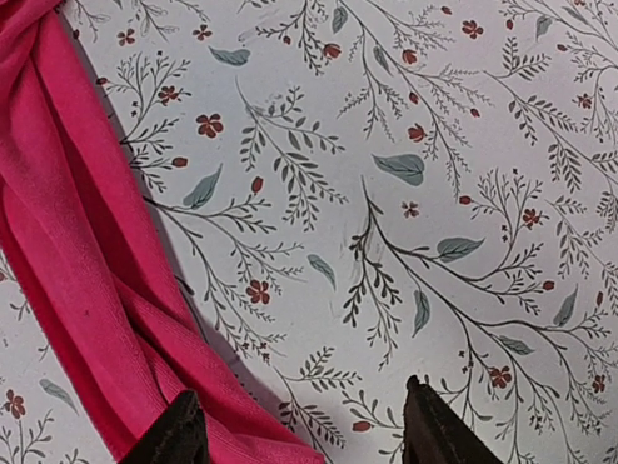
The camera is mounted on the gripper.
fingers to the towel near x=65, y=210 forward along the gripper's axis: 12.3 centimeters.
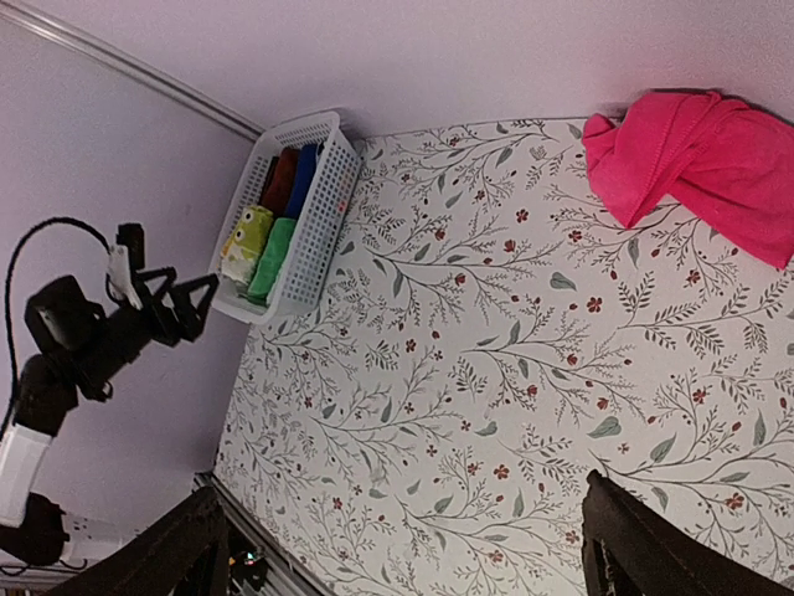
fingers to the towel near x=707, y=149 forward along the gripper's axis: 29.2 centimeters.
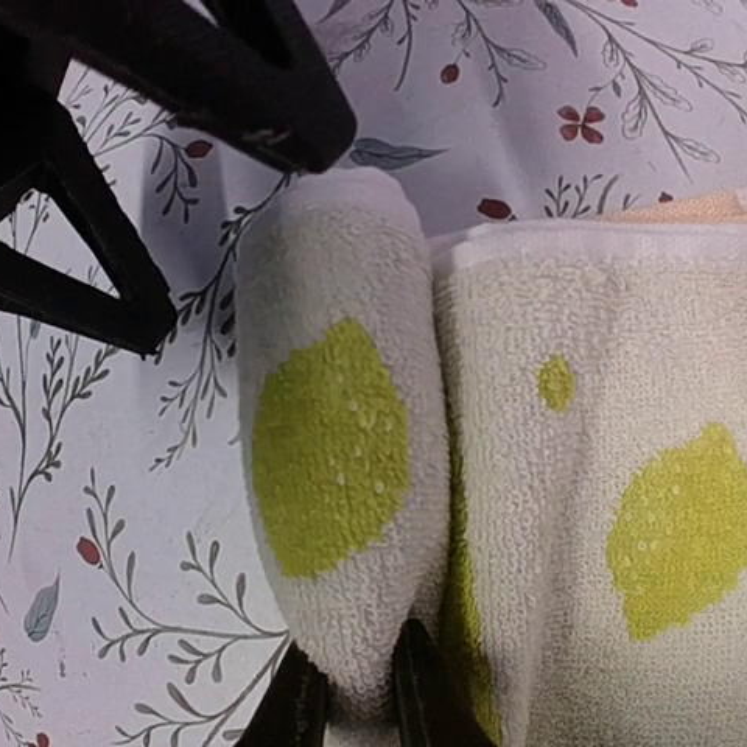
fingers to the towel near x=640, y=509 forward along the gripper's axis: 0.5 centimeters.
